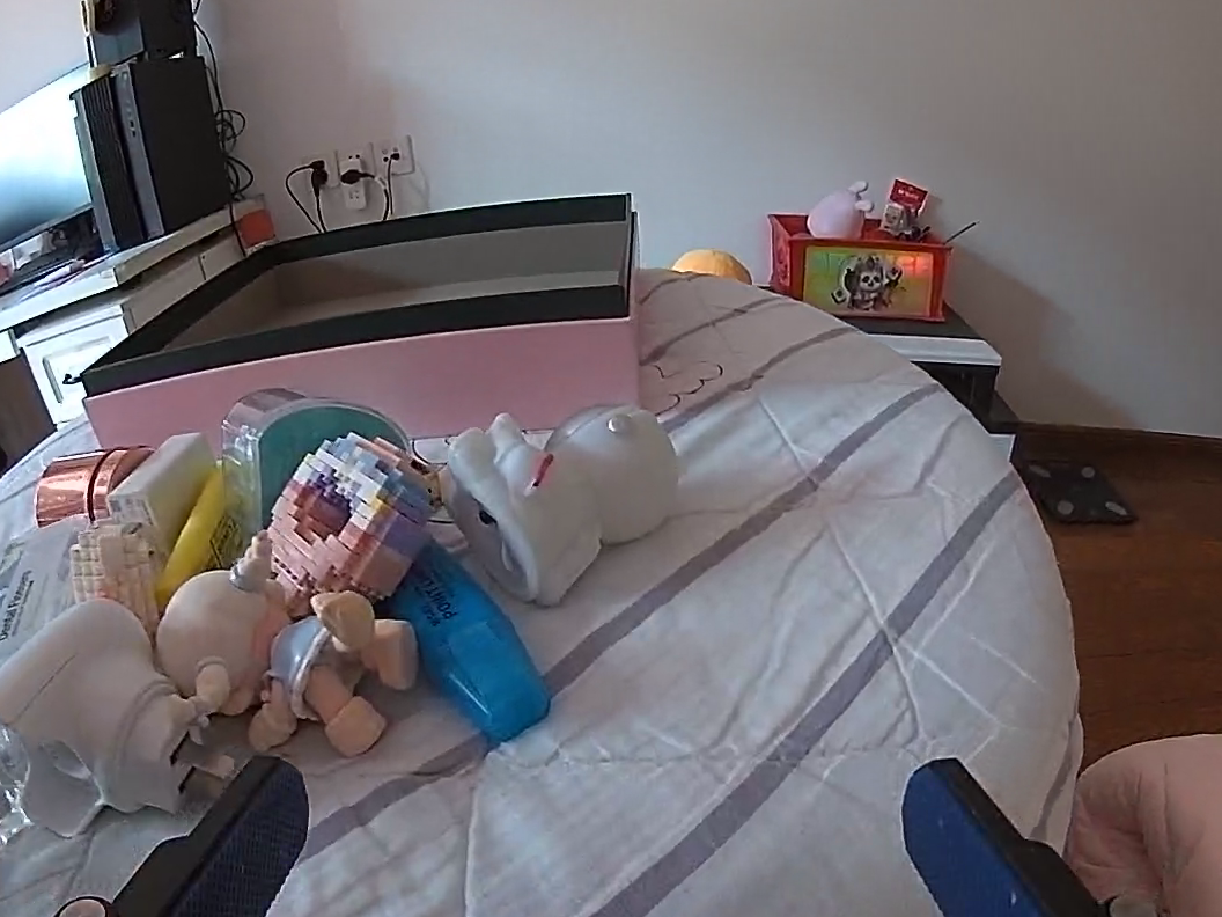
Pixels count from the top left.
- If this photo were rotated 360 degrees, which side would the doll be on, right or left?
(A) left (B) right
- A
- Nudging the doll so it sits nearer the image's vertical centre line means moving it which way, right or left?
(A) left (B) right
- B
